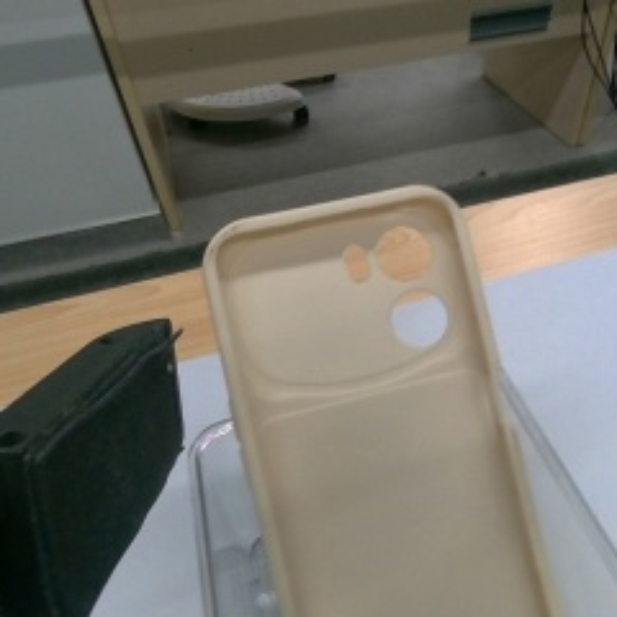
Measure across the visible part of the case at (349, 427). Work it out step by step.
Real size ≈ 8.0 cm
Opposite edges: (242, 451), (503, 393)
Size in the image = √((503 - 242)² + (451 - 393)²) = 267 px
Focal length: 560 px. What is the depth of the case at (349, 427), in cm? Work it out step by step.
Depth = focal length × real size / size in the image = 560 × 8.0 / 267 = 16.8 cm
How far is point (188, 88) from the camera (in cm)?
121.4
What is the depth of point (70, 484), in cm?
6.3
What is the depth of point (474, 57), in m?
2.12
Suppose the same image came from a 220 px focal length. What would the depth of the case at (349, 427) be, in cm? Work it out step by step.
Depth = focal length × real size / size in the image = 220 × 8.0 / 267 = 6.6 cm
